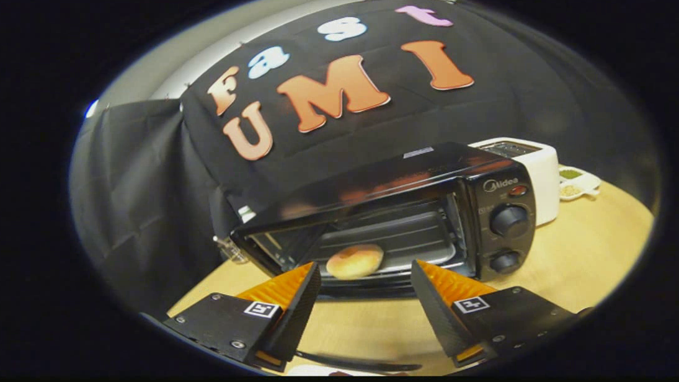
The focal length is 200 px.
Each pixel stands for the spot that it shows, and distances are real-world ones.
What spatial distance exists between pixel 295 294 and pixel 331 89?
2.518ft

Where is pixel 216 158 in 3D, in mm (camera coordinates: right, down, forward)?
(-730, -219, 1027)

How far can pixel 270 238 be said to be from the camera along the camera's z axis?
29.1 centimetres

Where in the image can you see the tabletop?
[581, 255]

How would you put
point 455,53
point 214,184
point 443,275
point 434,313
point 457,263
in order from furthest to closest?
point 214,184, point 455,53, point 457,263, point 443,275, point 434,313

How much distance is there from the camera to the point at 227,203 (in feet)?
3.755

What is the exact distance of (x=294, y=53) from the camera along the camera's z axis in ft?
2.118

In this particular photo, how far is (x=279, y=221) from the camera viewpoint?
0.707 feet

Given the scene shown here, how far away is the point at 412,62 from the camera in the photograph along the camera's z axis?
1.771 ft

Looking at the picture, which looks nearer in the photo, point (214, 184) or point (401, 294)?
point (401, 294)

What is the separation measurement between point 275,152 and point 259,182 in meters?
0.225

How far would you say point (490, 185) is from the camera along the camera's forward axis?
0.121m

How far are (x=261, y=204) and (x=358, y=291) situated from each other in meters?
0.958

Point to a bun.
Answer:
(355,260)

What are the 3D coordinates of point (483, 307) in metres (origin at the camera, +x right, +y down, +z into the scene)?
(0.061, 0.059, 0.057)

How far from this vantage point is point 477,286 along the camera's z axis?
82 mm

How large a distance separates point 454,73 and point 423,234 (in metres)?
0.662

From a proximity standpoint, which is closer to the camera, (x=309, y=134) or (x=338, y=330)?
(x=338, y=330)

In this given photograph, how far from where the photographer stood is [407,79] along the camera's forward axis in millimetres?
578
